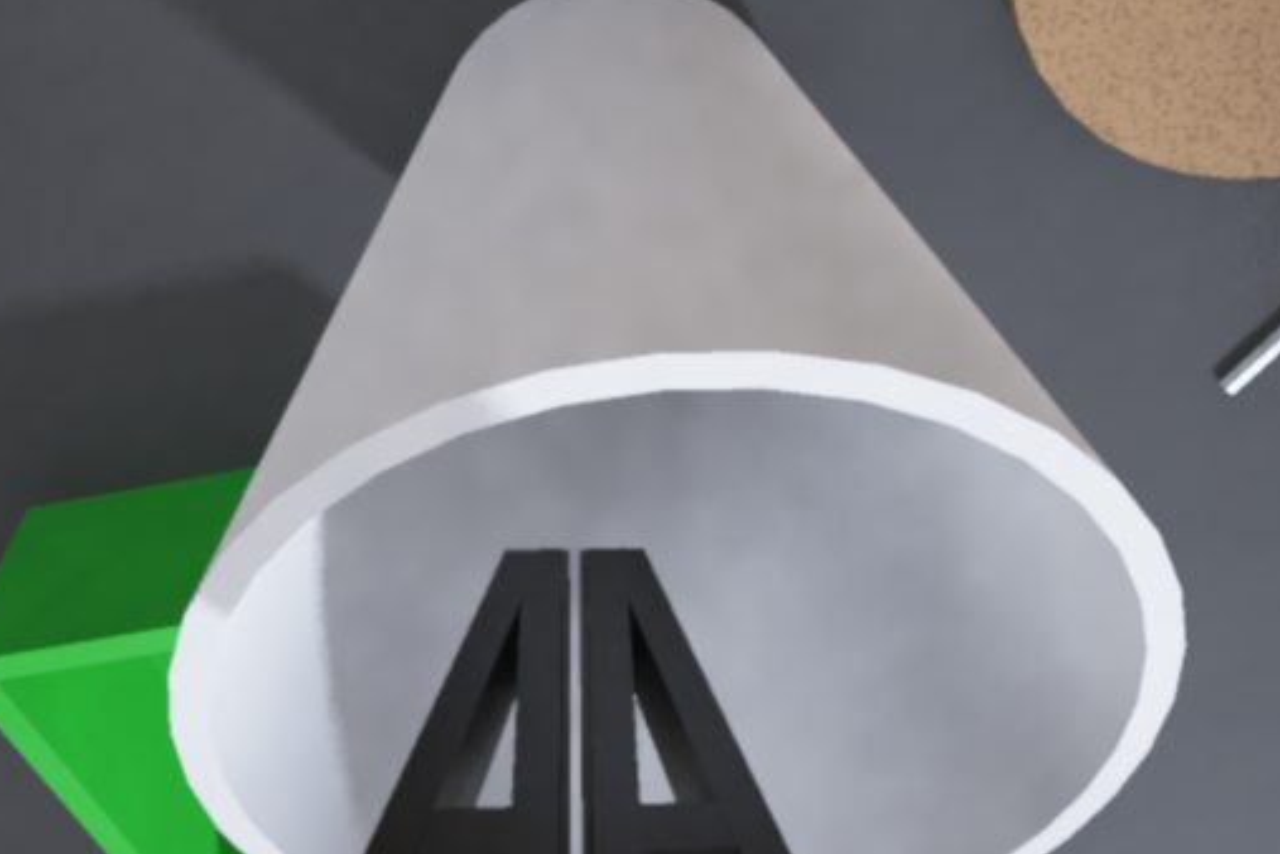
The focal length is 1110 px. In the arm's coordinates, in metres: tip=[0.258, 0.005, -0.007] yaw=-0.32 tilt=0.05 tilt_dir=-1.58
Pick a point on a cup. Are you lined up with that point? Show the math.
Cup: at (771, 521)
Going straight down, the gripper lands at: (562, 131)
Offset right in the picture: about 0.028 m
Offset up in the picture: about -0.033 m
Picture right, in the arm's axes = (cos(yaw), sin(yaw)) = (cos(-0.32), sin(-0.32)) = (0.949, -0.315)
Picture up, in the arm's axes = (-sin(yaw), cos(yaw)) = (0.315, 0.949)
Move = offset right * picture right + offset up * picture up = 0.028 * (0.949, -0.315) + (-0.033) * (0.315, 0.949) = (0.016, -0.040) m
Goal = tip + move = (0.258, 0.005) + (0.016, -0.040) = (0.274, -0.035) m
Length of the move = sqrt(0.016^2 + (-0.040)^2) = 0.043 m
Lined up (within 0.02 m)? 0.043 >= 0.02, so no
